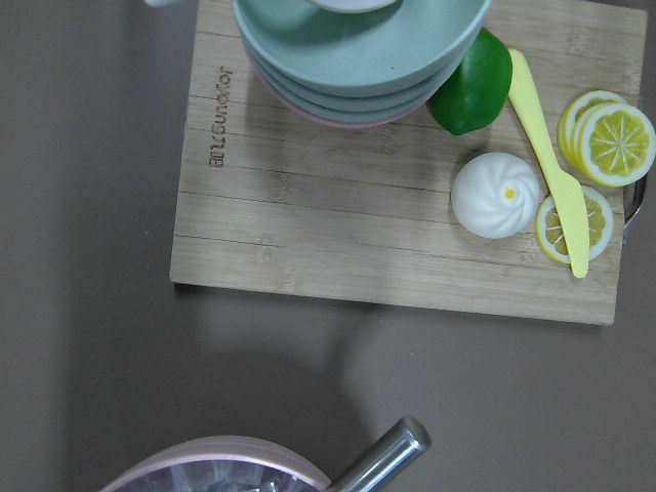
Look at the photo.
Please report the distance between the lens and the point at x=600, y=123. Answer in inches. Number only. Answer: 13.4
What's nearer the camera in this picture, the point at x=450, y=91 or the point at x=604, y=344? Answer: point at x=450, y=91
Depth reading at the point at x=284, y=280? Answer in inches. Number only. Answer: 13.4
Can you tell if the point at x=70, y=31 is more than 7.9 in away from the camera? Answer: Yep
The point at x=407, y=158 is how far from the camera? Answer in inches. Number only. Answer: 13.6
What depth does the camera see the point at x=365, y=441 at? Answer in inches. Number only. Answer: 14.1
